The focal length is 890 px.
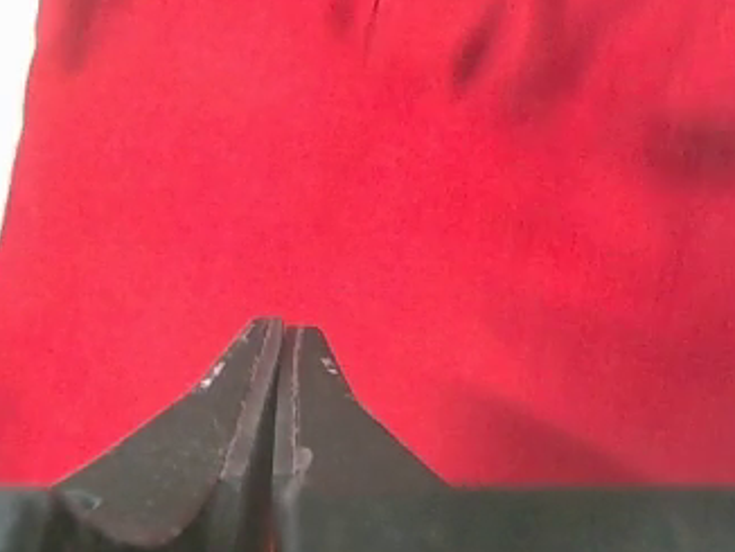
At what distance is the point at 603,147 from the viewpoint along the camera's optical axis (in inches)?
8.62

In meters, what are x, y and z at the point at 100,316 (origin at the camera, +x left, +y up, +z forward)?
(0.096, -0.014, 0.312)

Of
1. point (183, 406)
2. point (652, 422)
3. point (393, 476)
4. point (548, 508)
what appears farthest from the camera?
point (652, 422)

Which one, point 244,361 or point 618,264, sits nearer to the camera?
point 244,361

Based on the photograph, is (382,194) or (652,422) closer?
(652,422)

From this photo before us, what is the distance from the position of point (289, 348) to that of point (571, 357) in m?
0.114

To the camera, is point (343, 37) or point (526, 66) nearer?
point (526, 66)

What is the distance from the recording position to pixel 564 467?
0.226m

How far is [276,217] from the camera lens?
27.2 centimetres

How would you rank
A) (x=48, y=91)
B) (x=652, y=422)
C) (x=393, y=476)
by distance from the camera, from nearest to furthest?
1. (x=393, y=476)
2. (x=652, y=422)
3. (x=48, y=91)

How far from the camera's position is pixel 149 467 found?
0.278 ft

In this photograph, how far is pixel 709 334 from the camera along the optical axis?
207 mm

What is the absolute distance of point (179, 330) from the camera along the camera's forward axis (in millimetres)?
292

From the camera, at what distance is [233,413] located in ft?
0.333

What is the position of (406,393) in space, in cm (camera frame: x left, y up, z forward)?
(-1.1, -3.3, 24.9)

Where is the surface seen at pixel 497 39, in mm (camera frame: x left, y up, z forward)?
(-34, 62, 230)

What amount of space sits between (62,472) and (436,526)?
318 mm

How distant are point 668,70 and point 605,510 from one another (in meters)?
0.193

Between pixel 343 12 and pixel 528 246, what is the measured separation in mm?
90

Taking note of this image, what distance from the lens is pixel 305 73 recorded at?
26.7 centimetres

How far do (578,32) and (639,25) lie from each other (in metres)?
0.015

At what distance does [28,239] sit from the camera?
1.091 feet

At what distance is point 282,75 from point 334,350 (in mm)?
86
